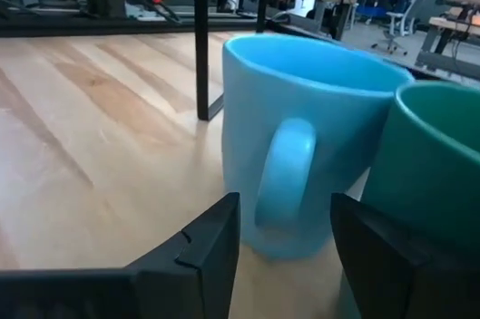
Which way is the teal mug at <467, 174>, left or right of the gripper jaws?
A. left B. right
B
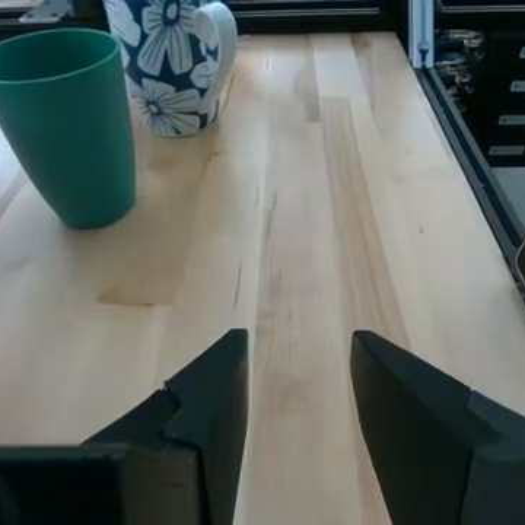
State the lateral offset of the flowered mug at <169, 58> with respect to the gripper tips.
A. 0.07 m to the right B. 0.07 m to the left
B
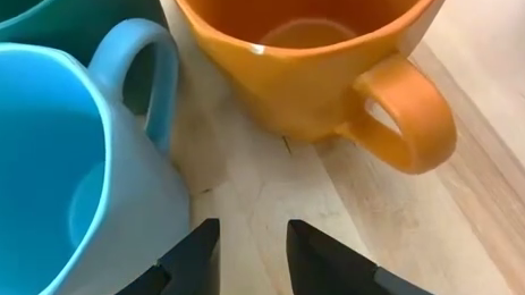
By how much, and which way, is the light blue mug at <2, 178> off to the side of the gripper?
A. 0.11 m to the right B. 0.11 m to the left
B
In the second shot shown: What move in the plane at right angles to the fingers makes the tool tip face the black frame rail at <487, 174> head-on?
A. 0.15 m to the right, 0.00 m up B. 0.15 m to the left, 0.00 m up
A
